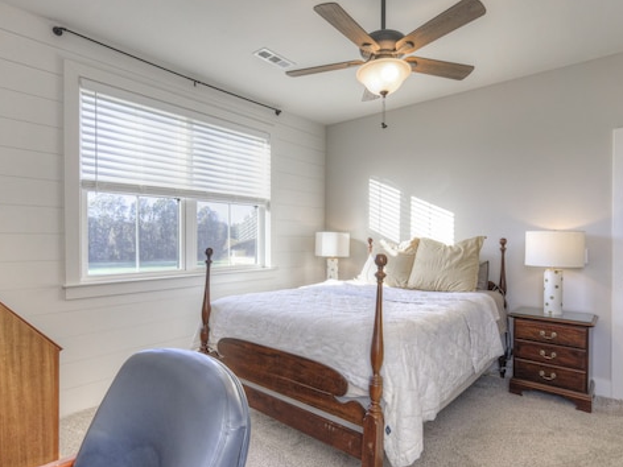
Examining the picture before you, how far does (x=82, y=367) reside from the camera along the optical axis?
2.89 m

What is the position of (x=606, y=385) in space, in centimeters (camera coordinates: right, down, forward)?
(244, 126, 310)

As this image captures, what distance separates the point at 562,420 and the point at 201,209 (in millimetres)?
3442

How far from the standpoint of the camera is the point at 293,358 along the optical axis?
2249 mm

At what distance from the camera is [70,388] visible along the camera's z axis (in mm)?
2831

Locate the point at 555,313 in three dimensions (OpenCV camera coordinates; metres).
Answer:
(1.98, 0.65, 3.07)

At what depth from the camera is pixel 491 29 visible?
2809mm

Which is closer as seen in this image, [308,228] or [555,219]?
[555,219]

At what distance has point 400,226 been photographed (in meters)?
4.41

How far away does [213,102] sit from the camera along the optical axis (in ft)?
12.6

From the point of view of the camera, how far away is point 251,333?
2536mm

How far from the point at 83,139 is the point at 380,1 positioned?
232 centimetres

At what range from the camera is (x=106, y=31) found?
116 inches

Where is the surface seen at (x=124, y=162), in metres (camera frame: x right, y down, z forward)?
(-1.51, -0.57, 3.21)

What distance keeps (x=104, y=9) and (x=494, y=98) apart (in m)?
3.35

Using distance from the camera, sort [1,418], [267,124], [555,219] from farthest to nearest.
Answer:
[267,124], [555,219], [1,418]

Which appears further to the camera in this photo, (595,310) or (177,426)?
(595,310)

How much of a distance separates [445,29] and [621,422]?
2.88 m

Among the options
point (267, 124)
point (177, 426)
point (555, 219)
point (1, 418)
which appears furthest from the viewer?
point (267, 124)

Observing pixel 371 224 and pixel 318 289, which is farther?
pixel 371 224

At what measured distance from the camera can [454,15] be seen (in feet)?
6.25

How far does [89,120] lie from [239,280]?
1926 mm

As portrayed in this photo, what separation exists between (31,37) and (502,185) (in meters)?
3.97
